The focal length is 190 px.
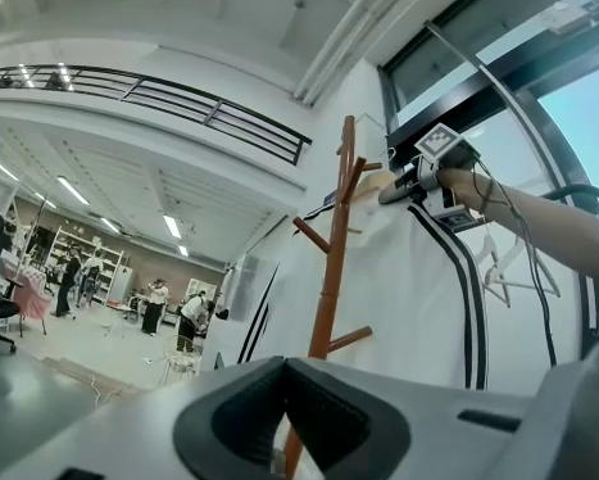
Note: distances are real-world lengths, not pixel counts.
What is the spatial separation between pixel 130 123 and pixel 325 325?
2768 millimetres

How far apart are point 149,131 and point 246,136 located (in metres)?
1.240

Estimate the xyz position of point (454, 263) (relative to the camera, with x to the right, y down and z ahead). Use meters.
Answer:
(0.240, 0.030, 0.257)

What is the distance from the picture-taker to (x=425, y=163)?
289 millimetres

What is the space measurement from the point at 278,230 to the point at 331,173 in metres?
1.284

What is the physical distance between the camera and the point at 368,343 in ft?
1.053

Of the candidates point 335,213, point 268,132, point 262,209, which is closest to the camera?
point 335,213

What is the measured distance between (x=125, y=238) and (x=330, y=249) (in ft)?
21.915

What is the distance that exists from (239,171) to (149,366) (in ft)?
10.697

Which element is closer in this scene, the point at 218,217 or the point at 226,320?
the point at 226,320

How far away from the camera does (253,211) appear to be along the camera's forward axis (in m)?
3.182

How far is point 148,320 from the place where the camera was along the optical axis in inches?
149.10

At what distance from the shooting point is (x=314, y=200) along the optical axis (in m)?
1.940

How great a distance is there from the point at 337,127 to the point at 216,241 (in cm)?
369.9

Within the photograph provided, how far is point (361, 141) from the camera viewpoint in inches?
59.33

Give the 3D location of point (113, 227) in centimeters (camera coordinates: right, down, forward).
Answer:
(-524.8, -52.1, 418.1)

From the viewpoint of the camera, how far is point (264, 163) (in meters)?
2.181

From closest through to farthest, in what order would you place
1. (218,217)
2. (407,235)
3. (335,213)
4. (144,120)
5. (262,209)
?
(407,235) → (335,213) → (144,120) → (262,209) → (218,217)

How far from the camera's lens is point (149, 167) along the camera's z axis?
6.978 ft

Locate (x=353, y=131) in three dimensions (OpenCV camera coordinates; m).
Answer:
(0.150, -0.302, 0.507)

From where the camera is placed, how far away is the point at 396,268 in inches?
13.55

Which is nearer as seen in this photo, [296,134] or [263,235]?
[296,134]

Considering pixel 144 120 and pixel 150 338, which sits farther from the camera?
pixel 150 338
